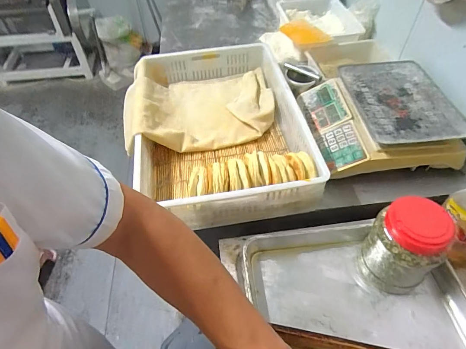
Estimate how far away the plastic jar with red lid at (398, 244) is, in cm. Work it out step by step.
Endpoints: (361, 244), (451, 243)
True size ≈ 17.2 cm
Apparent size = √((451 - 361)² + (244 - 243)²) = 90 px
Focal length ≈ 310 px
Distance = focal length × true size / apparent size = 310 × 17.2 / 90 = 59.2 cm
